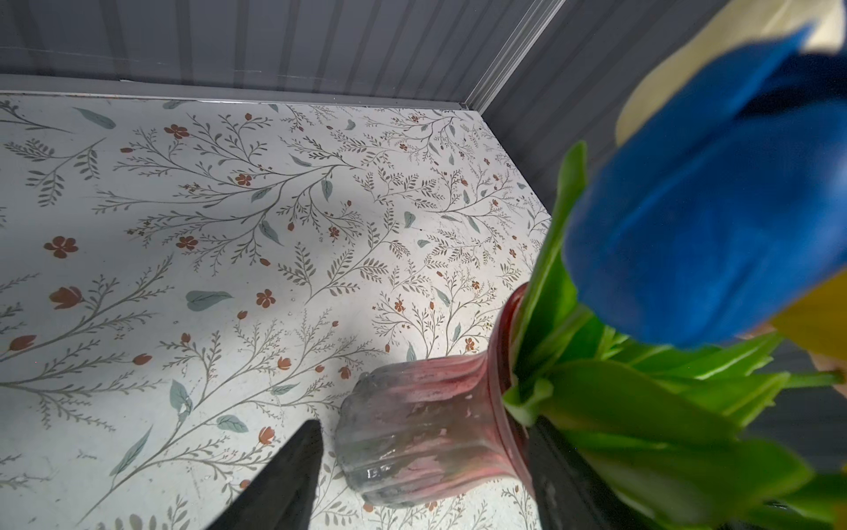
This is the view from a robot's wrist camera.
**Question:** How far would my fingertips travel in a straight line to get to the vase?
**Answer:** 8.6 centimetres

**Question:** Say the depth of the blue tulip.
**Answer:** 3.8 centimetres

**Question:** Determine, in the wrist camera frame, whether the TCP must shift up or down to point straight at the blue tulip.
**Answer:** up

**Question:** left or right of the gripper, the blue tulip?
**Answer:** right

